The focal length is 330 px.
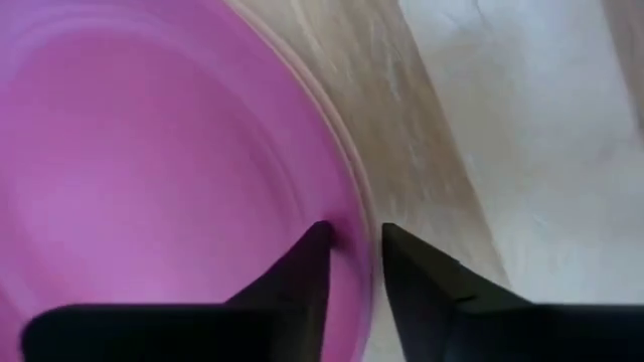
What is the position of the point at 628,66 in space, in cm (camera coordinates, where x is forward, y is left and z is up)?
(8.4, -7.9, 3.0)

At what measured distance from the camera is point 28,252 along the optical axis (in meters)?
0.152

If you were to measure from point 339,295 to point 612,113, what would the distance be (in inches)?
3.91

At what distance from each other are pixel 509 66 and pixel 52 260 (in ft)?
0.661

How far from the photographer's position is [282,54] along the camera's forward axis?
104 mm

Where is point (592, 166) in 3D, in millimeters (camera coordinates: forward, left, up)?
(93, -77, 5)

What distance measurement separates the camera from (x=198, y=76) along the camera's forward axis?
0.109 meters

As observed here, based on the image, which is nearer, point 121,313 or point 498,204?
point 121,313

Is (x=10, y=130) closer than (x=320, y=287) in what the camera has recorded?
No

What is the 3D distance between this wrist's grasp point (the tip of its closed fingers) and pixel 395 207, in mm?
18

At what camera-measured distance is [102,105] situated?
12.2 centimetres

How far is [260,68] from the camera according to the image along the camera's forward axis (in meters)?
0.105

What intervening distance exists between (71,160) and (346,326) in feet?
0.428

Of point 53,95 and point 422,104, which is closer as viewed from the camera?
point 422,104

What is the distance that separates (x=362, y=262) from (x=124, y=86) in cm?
10.7

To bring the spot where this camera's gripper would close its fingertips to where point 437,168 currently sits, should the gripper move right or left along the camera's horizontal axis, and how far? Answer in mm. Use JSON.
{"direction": "right", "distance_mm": 26}

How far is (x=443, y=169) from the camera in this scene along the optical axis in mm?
106

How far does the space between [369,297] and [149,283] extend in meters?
0.094

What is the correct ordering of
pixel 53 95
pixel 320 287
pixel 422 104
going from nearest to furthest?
pixel 320 287 < pixel 422 104 < pixel 53 95

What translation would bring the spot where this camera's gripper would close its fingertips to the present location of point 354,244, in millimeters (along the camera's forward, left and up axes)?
(3, 0, -3)

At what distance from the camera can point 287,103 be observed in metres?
0.105

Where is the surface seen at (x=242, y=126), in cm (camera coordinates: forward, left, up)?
(11.0, 2.8, 2.0)

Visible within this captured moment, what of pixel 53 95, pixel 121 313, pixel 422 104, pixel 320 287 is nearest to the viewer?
pixel 121 313

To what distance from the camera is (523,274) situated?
0.108 metres

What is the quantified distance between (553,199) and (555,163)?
0.011 metres

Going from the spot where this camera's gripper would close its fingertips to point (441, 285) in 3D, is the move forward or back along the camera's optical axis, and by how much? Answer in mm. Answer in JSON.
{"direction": "back", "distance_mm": 44}

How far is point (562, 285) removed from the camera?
105mm
